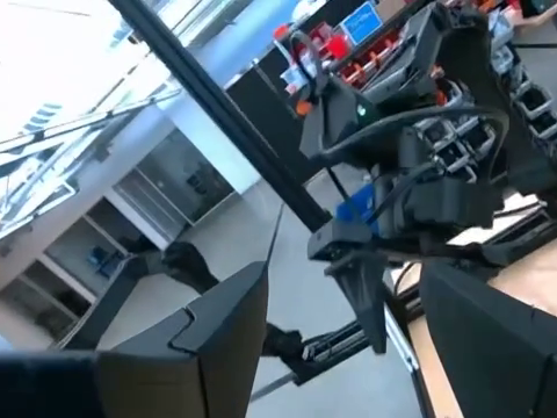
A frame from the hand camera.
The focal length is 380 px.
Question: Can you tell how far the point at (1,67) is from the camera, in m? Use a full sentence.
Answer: Looking through the camera, the point at (1,67) is about 3.32 m away.

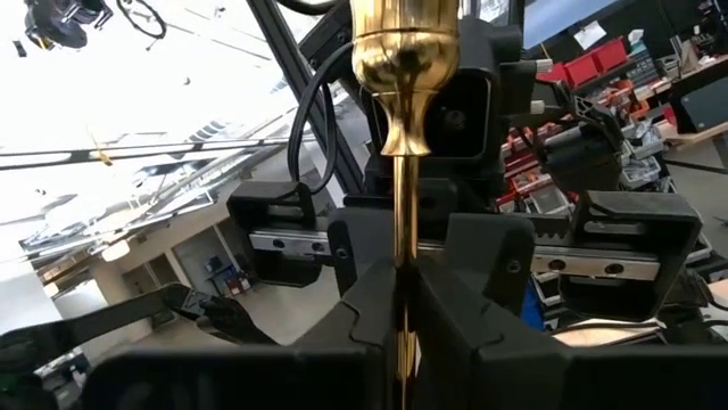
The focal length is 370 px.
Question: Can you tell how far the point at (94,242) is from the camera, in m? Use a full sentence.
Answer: Looking through the camera, the point at (94,242) is about 4.83 m away.

